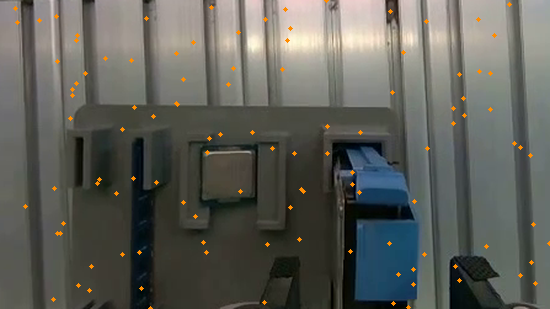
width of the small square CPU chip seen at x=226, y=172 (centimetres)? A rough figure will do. 3 cm.
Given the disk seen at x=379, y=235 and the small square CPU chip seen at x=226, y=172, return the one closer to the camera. The disk.
